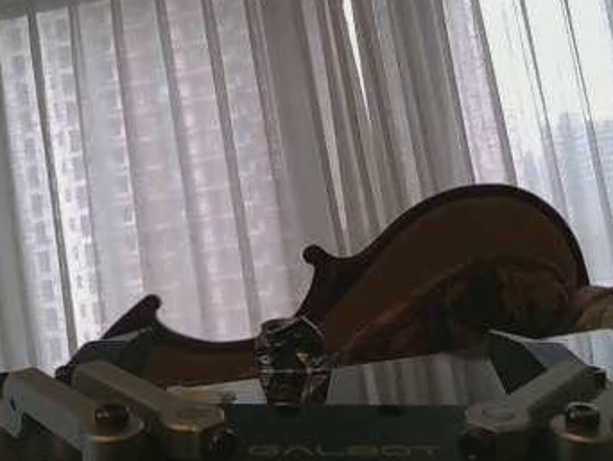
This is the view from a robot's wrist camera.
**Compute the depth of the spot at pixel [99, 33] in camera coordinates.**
287.3 cm

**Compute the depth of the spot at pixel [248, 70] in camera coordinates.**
282.5 cm

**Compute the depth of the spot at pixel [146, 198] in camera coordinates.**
285.2 cm

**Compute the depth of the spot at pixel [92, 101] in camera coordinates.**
287.1 cm

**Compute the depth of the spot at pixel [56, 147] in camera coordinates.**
288.0 cm

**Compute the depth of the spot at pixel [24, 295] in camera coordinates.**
289.0 cm

